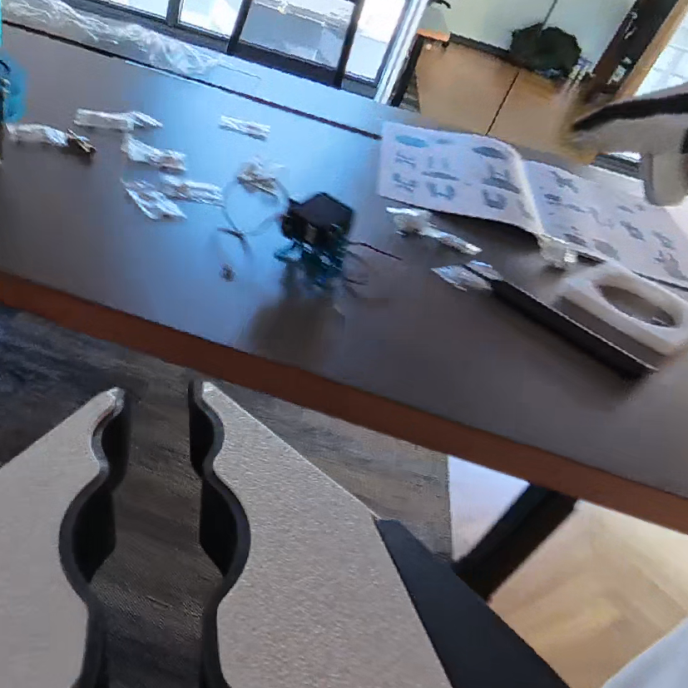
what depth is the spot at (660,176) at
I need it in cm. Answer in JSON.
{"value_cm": 52.8}
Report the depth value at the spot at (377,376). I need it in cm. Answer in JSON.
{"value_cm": 54.8}
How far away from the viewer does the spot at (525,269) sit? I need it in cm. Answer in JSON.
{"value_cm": 81.2}
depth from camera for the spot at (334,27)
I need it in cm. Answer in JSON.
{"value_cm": 286.1}
